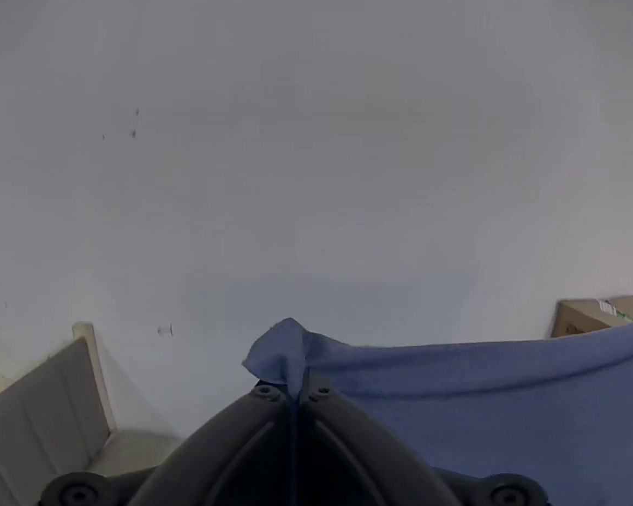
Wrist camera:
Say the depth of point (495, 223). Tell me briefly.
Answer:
79.0 centimetres from the camera.
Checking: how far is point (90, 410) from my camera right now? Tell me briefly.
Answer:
About 69.1 centimetres.
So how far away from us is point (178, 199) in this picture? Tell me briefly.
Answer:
The depth is 73.6 centimetres.
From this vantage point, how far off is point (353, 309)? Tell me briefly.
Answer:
Maybe 81.0 centimetres.
